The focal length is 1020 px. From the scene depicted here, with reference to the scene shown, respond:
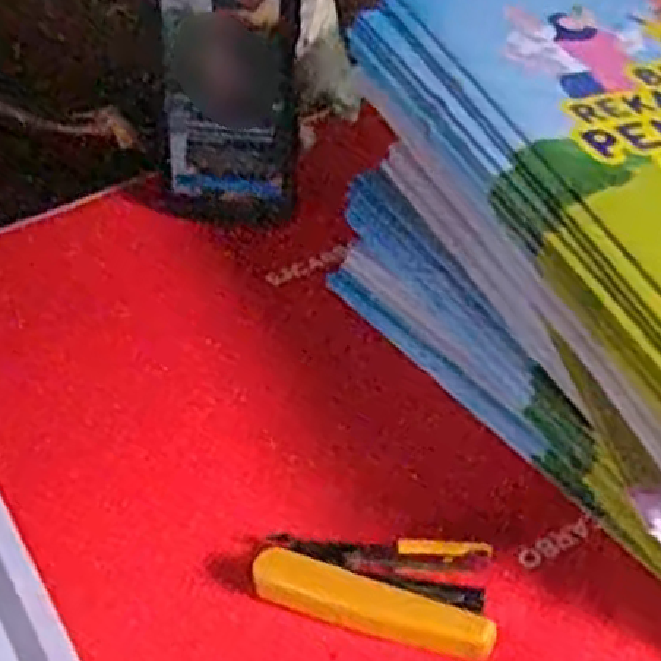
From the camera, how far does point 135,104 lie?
58.3 cm

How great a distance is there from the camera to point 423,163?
20.31 inches

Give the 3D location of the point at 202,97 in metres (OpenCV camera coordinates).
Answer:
(-0.073, -0.133, 0.583)

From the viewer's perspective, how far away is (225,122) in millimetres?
591

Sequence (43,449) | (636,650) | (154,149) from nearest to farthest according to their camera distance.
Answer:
1. (636,650)
2. (43,449)
3. (154,149)

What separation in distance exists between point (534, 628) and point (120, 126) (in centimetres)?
36.0

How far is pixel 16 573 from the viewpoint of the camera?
1.456ft

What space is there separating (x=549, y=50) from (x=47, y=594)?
0.35 m

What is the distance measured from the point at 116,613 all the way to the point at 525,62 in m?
0.32

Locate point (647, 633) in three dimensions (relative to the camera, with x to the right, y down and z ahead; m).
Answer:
(0.129, 0.124, 0.412)

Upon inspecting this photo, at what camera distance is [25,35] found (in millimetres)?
516

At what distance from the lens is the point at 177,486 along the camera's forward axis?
54.8 cm

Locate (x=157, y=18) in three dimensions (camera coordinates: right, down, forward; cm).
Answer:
(-9.3, -16.8, 55.0)

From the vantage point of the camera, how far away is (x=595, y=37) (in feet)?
1.71

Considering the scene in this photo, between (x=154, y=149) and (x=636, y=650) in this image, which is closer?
(x=636, y=650)

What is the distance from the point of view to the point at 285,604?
0.42 metres

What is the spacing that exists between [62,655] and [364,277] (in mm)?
246

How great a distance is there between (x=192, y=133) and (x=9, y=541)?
0.26 meters

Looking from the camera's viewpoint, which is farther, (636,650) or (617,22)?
(617,22)

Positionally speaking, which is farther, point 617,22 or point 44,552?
point 617,22

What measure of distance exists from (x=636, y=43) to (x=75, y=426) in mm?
357

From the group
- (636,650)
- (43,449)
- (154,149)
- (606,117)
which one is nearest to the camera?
(636,650)

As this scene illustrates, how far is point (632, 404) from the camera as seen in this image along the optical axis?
369 mm
